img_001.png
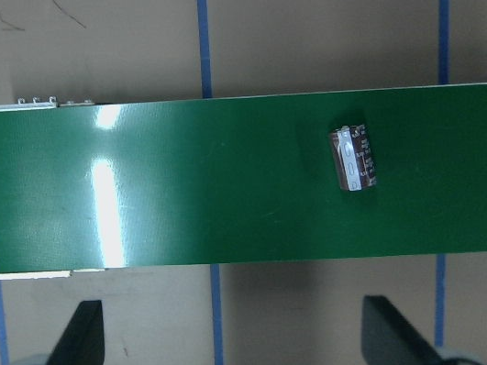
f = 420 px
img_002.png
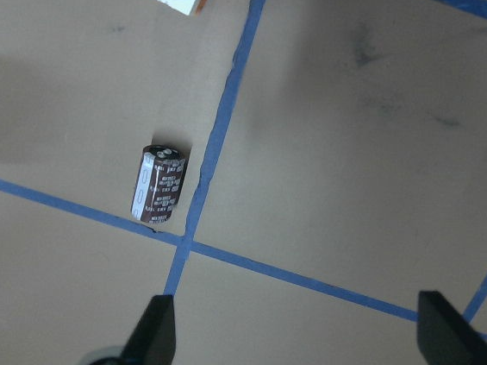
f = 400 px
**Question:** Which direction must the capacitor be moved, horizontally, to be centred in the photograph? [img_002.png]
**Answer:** Right.

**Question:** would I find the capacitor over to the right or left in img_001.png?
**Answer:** Right.

